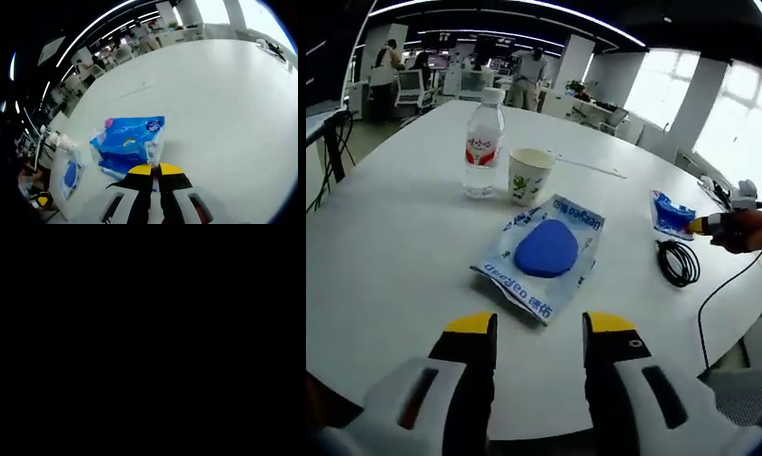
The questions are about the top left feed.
Based on this photo, what's the distance between pixel [80, 53] and the white worktop at [223, 103]? Tell me briefly.

Measured in 3D, the distance from pixel [80, 53] to the white worktop at [223, 103] is 5066 mm.

How far is pixel [90, 180] from where the picture was taken? Tell me briefly.

The camera is separated from pixel [90, 180] by 184 mm.

What depth would a depth sensor at the camera report for pixel [127, 53]? Tell me briefly.

From the viewpoint of this photo, pixel [127, 53] is 2042 mm away.

From where this photo was taken, how far away is the white worktop at [223, 103]? Tell me briefly.

The estimated depth of the white worktop at [223, 103] from the camera is 184 mm.

